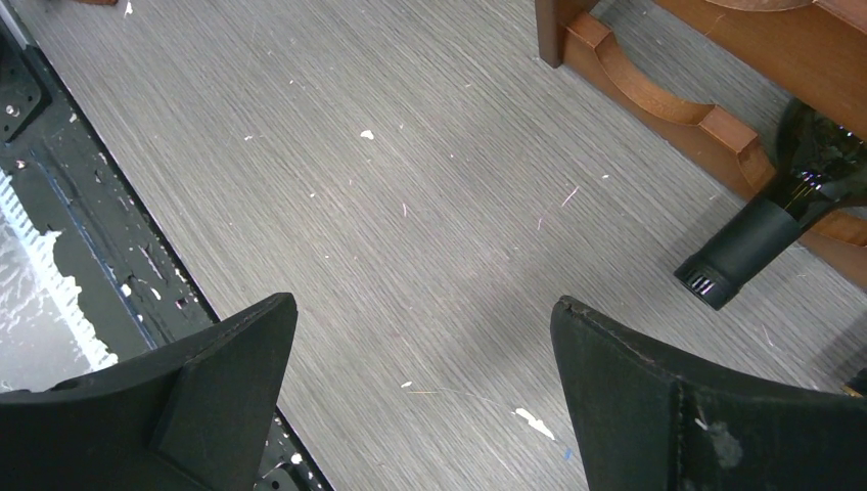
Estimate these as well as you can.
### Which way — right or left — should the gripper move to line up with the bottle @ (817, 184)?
right

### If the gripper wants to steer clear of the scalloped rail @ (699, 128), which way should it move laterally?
left

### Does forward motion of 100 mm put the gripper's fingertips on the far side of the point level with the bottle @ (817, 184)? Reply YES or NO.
YES

